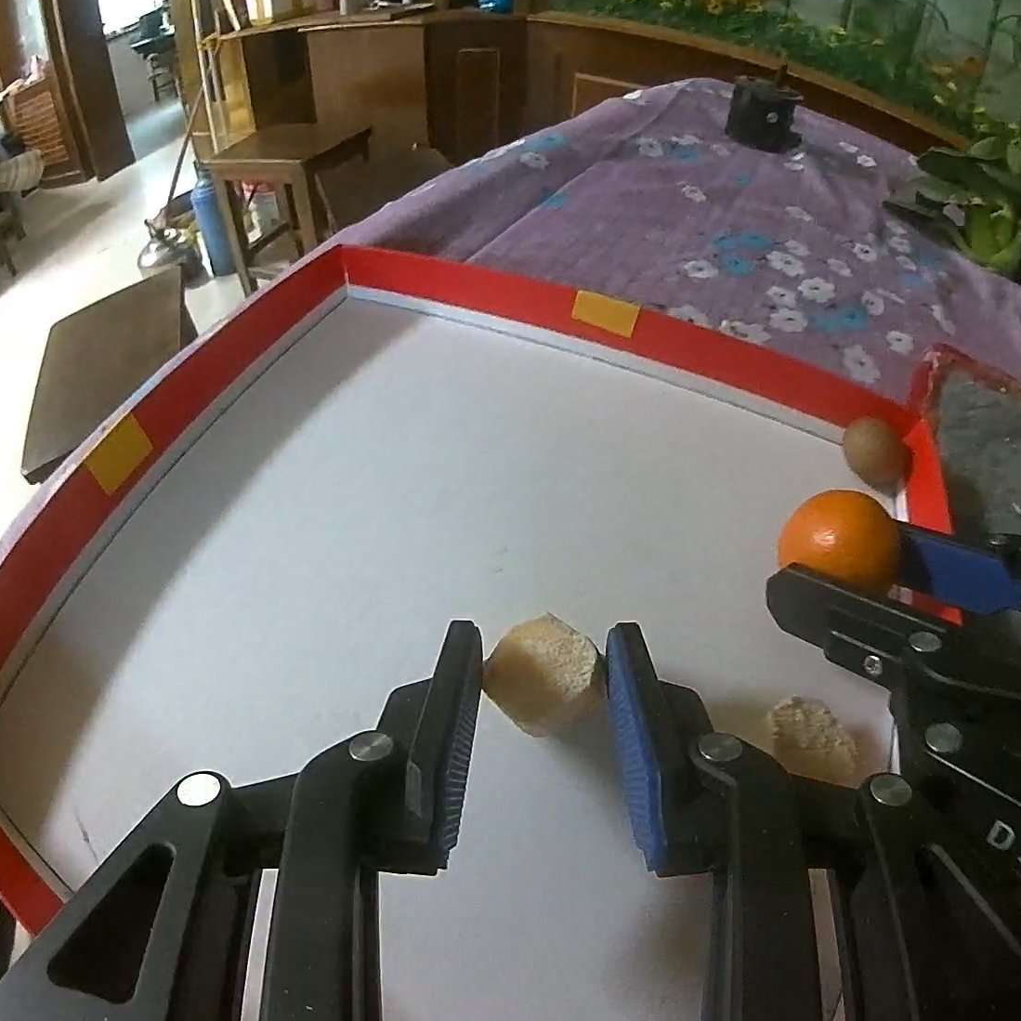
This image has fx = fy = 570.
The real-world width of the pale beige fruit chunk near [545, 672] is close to 26 millimetres.
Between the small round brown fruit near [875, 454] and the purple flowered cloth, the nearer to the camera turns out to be the small round brown fruit.
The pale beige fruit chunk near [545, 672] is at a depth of 122 millimetres.
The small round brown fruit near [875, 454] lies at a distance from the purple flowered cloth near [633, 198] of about 234 millimetres.
